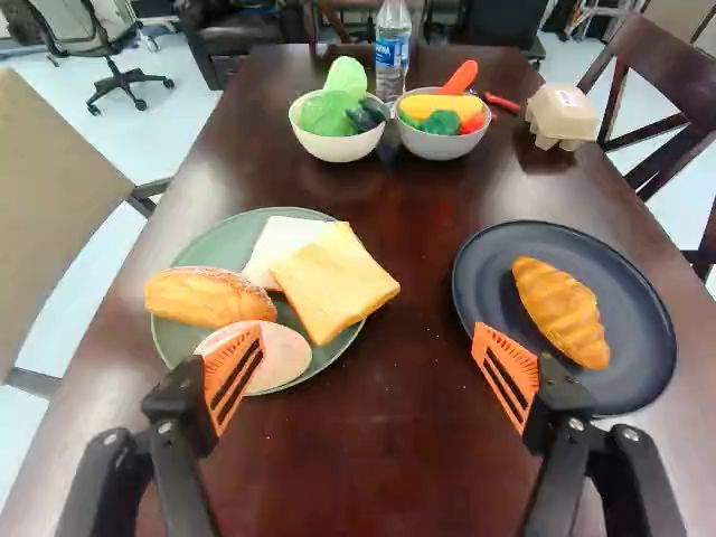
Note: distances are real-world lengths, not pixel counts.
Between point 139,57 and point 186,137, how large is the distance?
1.83 meters

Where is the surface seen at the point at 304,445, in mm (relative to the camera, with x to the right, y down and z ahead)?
(-60, 156, 249)

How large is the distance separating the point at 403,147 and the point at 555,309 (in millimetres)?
388

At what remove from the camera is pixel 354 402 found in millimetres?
271

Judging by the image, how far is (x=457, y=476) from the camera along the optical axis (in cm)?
23.8

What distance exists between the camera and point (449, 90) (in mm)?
473

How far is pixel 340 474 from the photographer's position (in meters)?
0.24

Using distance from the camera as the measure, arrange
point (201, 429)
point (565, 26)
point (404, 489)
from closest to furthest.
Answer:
point (201, 429), point (404, 489), point (565, 26)

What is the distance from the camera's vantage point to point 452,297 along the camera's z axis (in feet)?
1.04

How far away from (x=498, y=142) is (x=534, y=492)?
589 mm

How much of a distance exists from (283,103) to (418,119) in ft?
1.07

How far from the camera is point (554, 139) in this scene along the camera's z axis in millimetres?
490

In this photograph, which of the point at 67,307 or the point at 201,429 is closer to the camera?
the point at 201,429

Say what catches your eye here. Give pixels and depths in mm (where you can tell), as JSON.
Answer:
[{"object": "golden croissant", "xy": [561, 310], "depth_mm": 286}, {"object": "egg carton", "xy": [561, 115], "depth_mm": 459}, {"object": "green plate", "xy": [196, 248], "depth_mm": 352}, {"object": "bread roll", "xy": [209, 297], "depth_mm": 268}, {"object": "dark blue plate", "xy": [480, 272], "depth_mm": 351}, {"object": "water bottle", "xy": [393, 52]}]

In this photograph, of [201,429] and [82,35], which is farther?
[82,35]

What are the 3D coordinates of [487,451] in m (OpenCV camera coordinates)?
(0.112, 0.162, 0.248)

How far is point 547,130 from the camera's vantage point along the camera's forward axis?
0.48m

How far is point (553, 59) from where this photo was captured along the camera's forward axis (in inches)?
104.83
